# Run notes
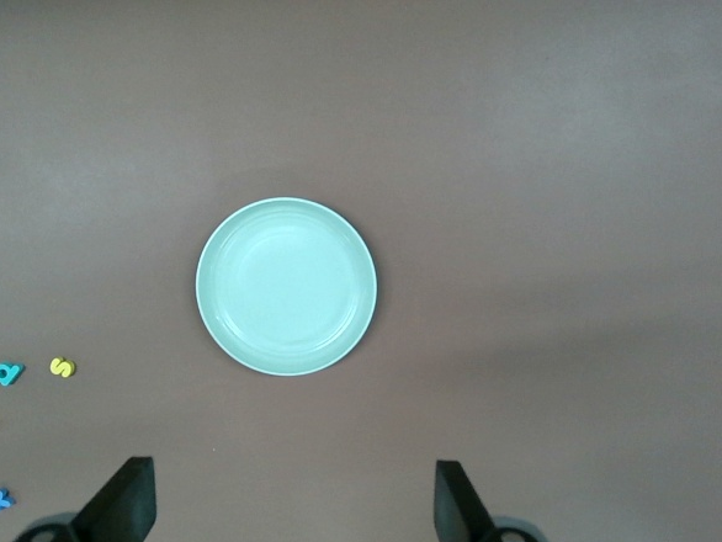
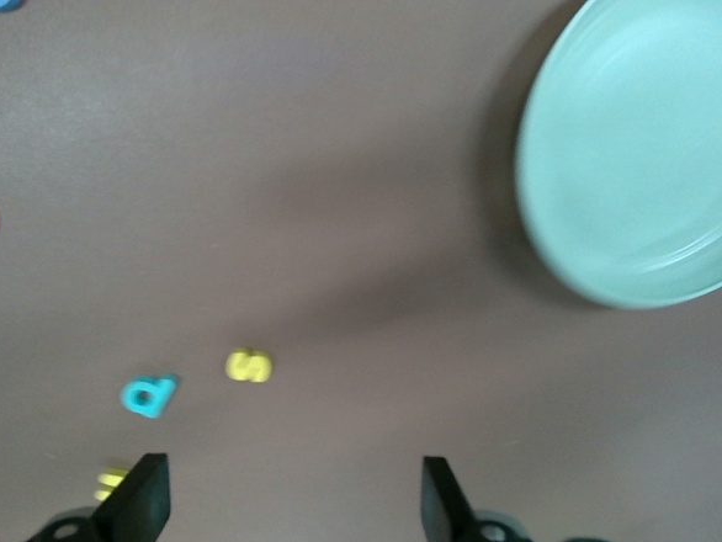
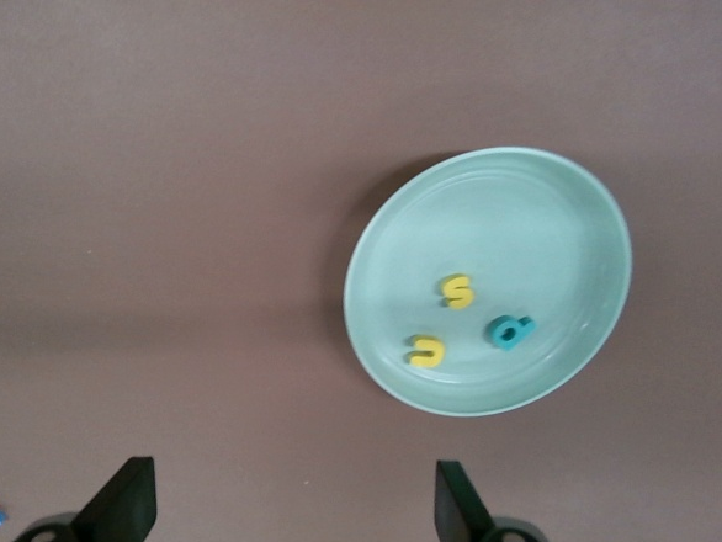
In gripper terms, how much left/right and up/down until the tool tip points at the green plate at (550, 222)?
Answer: right 16.5 cm; up 9.2 cm
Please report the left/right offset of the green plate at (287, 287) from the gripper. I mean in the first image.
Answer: left 3.5 cm
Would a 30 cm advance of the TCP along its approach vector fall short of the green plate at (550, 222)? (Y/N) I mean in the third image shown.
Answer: N
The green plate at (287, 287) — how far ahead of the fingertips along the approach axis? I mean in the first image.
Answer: 38.8 cm
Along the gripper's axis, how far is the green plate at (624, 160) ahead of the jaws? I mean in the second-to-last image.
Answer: 13.4 cm
